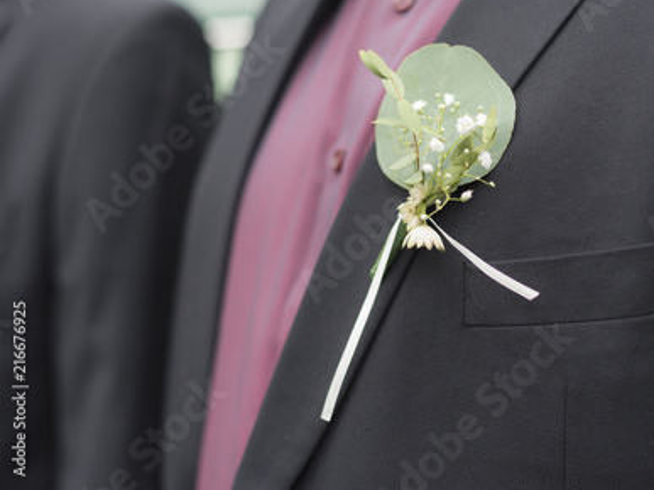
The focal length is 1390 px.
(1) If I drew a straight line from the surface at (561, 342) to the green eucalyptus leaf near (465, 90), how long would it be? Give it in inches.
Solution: About 4.1 inches.
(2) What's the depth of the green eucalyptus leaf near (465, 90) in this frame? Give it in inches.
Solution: About 21.5 inches.
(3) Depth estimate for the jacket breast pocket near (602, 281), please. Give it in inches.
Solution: About 21.0 inches.
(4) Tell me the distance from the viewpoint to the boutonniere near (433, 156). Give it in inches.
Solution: About 21.5 inches.
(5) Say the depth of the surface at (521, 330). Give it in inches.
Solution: About 21.3 inches.
